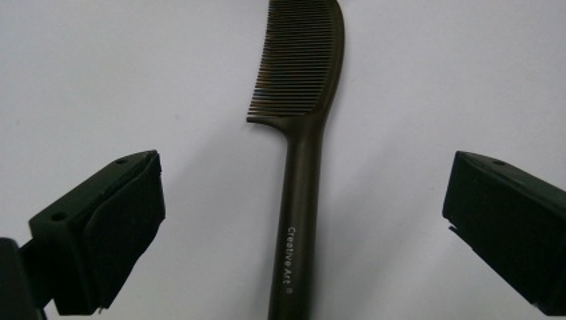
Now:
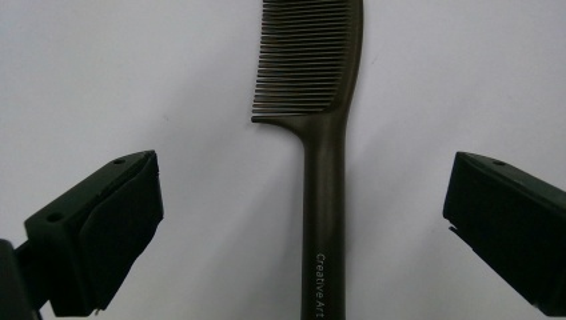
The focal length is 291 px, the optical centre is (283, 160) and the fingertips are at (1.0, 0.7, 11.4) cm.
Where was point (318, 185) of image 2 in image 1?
[296, 173]
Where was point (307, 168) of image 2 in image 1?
[289, 160]
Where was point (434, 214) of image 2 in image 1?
[404, 209]
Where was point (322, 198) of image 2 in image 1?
[299, 180]
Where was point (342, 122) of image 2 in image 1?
[321, 122]
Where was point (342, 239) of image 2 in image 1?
[314, 217]
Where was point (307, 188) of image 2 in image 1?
[287, 176]
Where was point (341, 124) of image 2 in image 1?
[319, 124]
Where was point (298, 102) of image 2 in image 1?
[287, 104]
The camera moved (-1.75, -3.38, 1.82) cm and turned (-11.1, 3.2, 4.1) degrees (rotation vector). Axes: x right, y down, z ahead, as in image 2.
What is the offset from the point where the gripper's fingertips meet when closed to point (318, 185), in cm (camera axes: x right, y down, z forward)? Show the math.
Match in image 1: (296, 173)
Lens distortion: small
Without the rotation = (296, 173) rotated by (11.1, -3.2, -4.1) degrees = (279, 116)
Shift in y = 116 - 185 = -69 px
Pixels from centre = 116 - 160 = -44 px
Depth = (focal length · move down - pixels from centre · move ahead) / shift = (291 · (-3.38) - (-44) · 1.82) / (-69) = (-983.58 - (-80.08)) / (-69) = -903.5 / (-69) = 13.1 cm
Right of the camera = (x - centre x) · depth / focal length = (318 - 283) · 13.1 / 291 = 1.6 cm
Down from the camera = (y - centre y) · depth / focal length = (185 - 160) · 13.1 / 291 = 1.1 cm
Offset = (right, down, depth) - fingertips = (1.6, 1.1, 13.1) - (1.0, 0.7, 11.4) = (0.6, 0.4, 1.7) cm
Between the fingers? no
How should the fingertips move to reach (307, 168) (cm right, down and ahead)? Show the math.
Match in image 1: (289, 160)
Lens distortion: small
Without the rotation = (289, 160) rotated by (11.1, -3.2, -4.1) degrees = (271, 103)
Shift in y = 103 - 168 = -65 px
Pixels from centre = 103 - 160 = -57 px
Depth = (focal length · move down - pixels from centre · move ahead) / shift = (291 · (-3.38) - (-57) · 1.82) / (-65) = (-983.58 - (-103.74)) / (-65) = -879.84 / (-65) = 13.5 cm
Right of the camera = (x - centre x) · depth / focal length = (307 - 283) · 13.5 / 291 = 1.1 cm
Down from the camera = (y - centre y) · depth / focal length = (168 - 160) · 13.5 / 291 = 0.4 cm
Offset = (right, down, depth) - fingertips = (1.1, 0.4, 13.5) - (1.0, 0.7, 11.4) = (0.1, -0.3, 2.1) cm
Between the fingers? no
